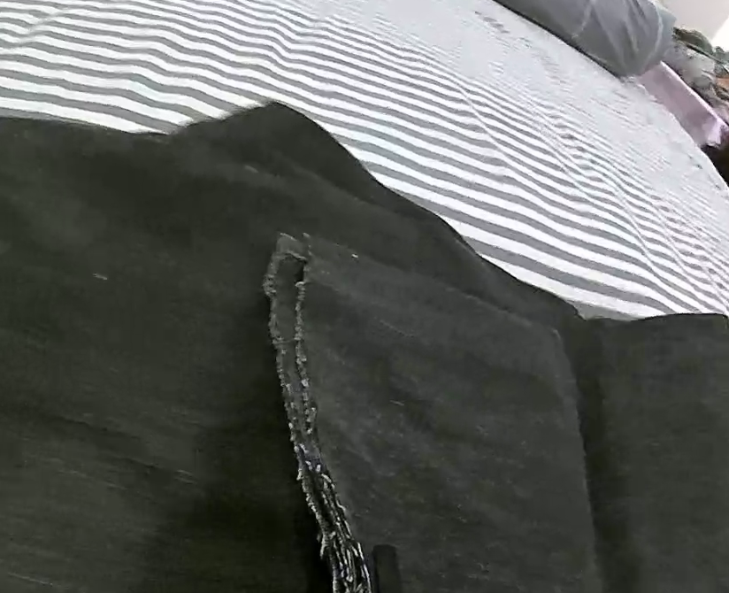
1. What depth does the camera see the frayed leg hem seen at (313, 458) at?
The depth is 13.0 cm.
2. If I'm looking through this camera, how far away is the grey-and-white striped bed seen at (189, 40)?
Around 28.9 cm.
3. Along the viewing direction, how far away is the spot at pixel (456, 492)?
Somewhere near 14.7 cm.
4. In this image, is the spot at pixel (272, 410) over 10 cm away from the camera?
yep
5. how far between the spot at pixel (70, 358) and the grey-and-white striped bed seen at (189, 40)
About 23.5 cm apart.
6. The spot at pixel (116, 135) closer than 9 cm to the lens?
nope
